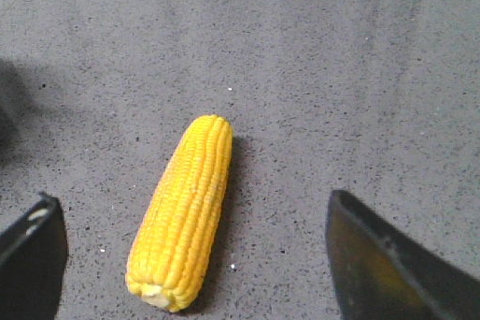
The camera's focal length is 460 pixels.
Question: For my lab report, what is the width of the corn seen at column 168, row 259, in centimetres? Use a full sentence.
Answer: For the corn seen at column 168, row 259, the width is 5 cm.

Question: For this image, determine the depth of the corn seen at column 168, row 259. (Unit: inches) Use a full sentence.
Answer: The estimated depth of the corn seen at column 168, row 259 from the camera is 11 in.

